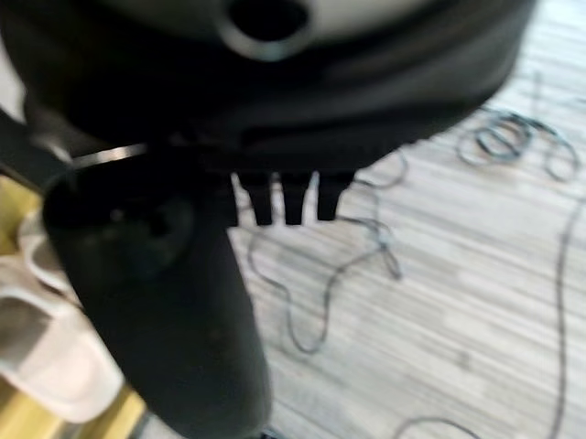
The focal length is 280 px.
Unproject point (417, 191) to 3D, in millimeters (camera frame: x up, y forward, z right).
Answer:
(89, 662, 298)

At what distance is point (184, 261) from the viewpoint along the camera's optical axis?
0.07 metres

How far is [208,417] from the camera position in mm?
92

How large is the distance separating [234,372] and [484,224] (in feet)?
2.23

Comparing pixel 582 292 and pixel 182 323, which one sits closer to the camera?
pixel 182 323

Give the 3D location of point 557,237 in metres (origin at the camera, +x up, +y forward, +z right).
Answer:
(-0.018, 0.575, 0.554)

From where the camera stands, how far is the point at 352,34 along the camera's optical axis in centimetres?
4.4

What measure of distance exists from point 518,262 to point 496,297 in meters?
0.09

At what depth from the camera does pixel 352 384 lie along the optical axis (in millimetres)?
512

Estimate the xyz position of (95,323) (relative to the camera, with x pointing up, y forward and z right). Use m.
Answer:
(-0.025, 0.072, -0.052)

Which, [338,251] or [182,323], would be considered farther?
[338,251]

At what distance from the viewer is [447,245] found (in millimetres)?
598

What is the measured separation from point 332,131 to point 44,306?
0.42m

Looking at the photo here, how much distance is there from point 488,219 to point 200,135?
0.72 metres

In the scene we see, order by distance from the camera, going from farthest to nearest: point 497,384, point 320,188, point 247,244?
point 247,244, point 497,384, point 320,188

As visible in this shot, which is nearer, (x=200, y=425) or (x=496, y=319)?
(x=200, y=425)

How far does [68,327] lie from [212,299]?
0.35 metres

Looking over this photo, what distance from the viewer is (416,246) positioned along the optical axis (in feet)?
1.99

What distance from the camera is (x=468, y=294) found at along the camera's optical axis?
0.55m

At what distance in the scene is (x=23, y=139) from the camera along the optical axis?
0.17 m

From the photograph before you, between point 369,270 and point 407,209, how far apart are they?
6.92 inches

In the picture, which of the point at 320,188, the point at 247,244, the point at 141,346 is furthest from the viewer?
the point at 247,244

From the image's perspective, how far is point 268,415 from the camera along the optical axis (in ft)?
0.37
